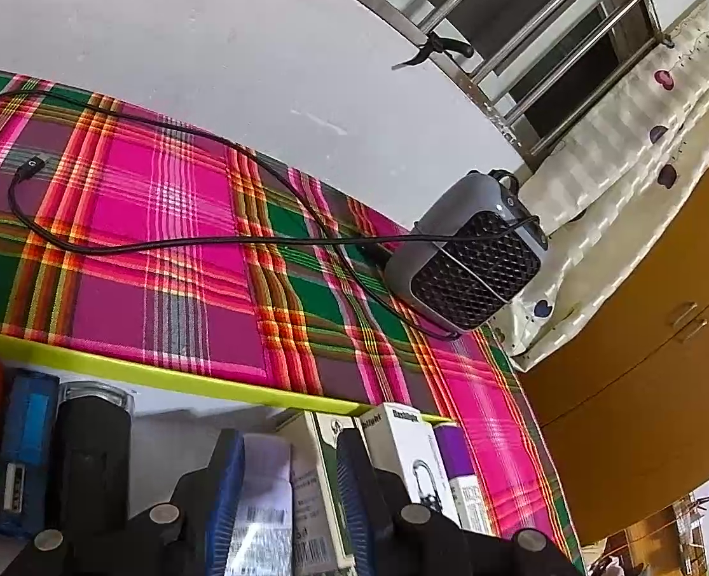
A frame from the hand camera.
Give the depth of point (308, 240) relative to the camera. Answer in inches. Roughly is fine. Just the number. -> 12
am i right that point (245, 78) is further from camera than point (33, 442)
(Y/N) -> Y
In terms of depth, which comes first from the camera: point (318, 322) or point (536, 320)? -> point (318, 322)
Which is closer to where the photo was taken from, point (380, 248) or point (356, 360)? -> point (356, 360)
So how far is point (33, 442) from point (245, 78) in inches? Roughly is fine. Just the number. -> 20
